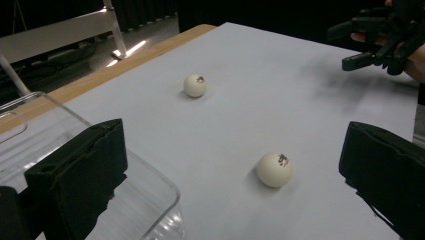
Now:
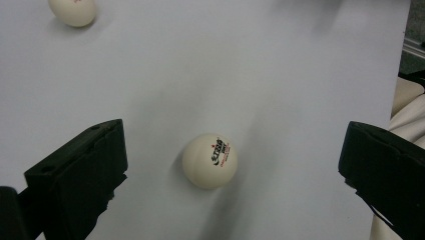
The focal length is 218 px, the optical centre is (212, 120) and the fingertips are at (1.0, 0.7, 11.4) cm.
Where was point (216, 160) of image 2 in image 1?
[281, 162]
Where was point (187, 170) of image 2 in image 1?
[260, 172]
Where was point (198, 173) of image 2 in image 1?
[269, 173]
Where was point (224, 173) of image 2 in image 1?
[285, 172]
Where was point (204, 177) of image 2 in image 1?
[273, 174]
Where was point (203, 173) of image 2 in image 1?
[272, 172]
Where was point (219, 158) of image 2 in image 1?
[282, 161]
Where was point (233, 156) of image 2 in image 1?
[290, 164]
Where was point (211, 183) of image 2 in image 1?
[277, 179]
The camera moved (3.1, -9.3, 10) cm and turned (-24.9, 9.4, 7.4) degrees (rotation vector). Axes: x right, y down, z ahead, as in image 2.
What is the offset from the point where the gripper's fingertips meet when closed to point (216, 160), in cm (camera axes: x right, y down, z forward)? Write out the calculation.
Same point in image 1: (281, 162)
Lens distortion: small
Corrected for the turn = (281, 162) rotated by (24.9, -9.4, -7.4) degrees = (242, 59)
Parallax in y = 59 − 160 = -101 px
Pixels from centre = 59 − 120 = -61 px
Depth = (focal length × move down − pixels from centre × move ahead) ÷ parallax = (218 × (-9.3) − (-61) × 10) ÷ (-101) = (-2027.4 − (-610)) ÷ (-101) = -1417.4 ÷ (-101) = 14.0 cm
Right of the camera = (x − centre x) × depth ÷ focal length = (216 − 212) × 14.0 ÷ 218 = 0.3 cm
Down from the camera = (y − centre y) × depth ÷ focal length = (160 − 120) × 14.0 ÷ 218 = 2.6 cm
Offset = (right, down, depth) − fingertips = (0.3, 2.6, 14.0) − (1.0, 0.7, 11.4) = (-0.7, 1.9, 2.6) cm
Would the fingertips close on that exact spot? no
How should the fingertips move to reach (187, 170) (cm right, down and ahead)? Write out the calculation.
Same point in image 1: (260, 172)
Lens distortion: small
Corrected for the turn = (260, 172) rotated by (24.9, -9.4, -7.4) degrees = (223, 71)
Parallax in y = 71 − 170 = -99 px
Pixels from centre = 71 − 120 = -49 px
Depth = (focal length × move down − pixels from centre × move ahead) ÷ parallax = (218 × (-9.3) − (-49) × 10) ÷ (-99) = (-2027.4 − (-490)) ÷ (-99) = -1537.4 ÷ (-99) = 15.5 cm
Right of the camera = (x − centre x) × depth ÷ focal length = (187 − 212) × 15.5 ÷ 218 = -1.8 cm
Down from the camera = (y − centre y) × depth ÷ focal length = (170 − 120) × 15.5 ÷ 218 = 3.6 cm
Offset = (right, down, depth) − fingertips = (-1.8, 3.6, 15.5) − (1.0, 0.7, 11.4) = (-2.8, 2.9, 4.1) cm
Would the fingertips close on that exact spot? no
